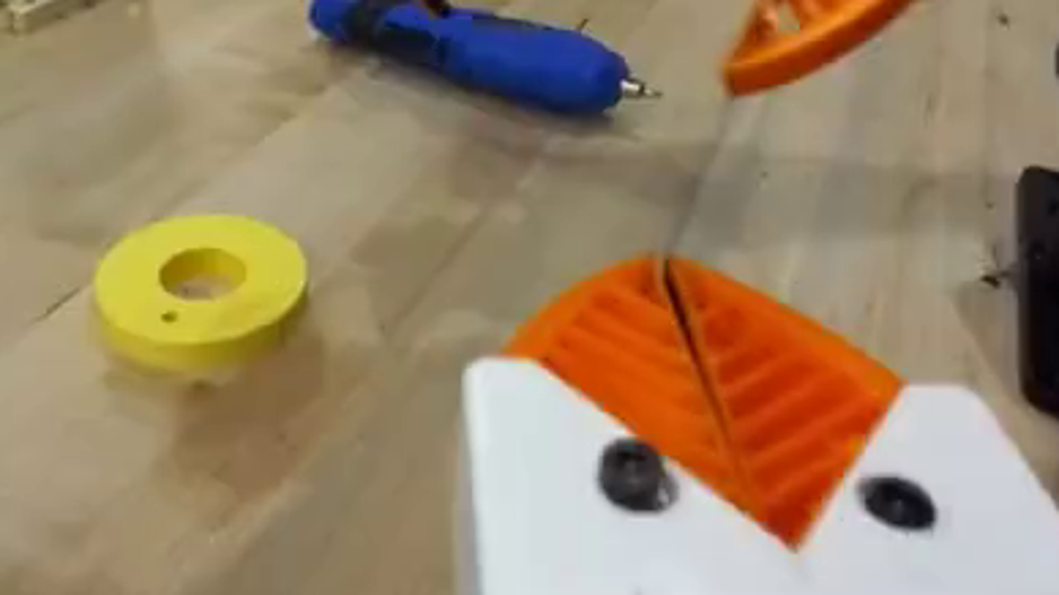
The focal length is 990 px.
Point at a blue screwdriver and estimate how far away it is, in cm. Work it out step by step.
Pixel: (470, 50)
Edges: (305, 14), (636, 88)
Size in pixels = √((636 - 305)² + (88 - 14)²) = 339 px
Actual size ≈ 21.4 cm
Distance = focal length × actual size / size in pixels = 990 × 21.4 / 339 = 62.5 cm
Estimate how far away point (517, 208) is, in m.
0.504
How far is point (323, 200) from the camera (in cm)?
50.2
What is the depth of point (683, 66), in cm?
64.9
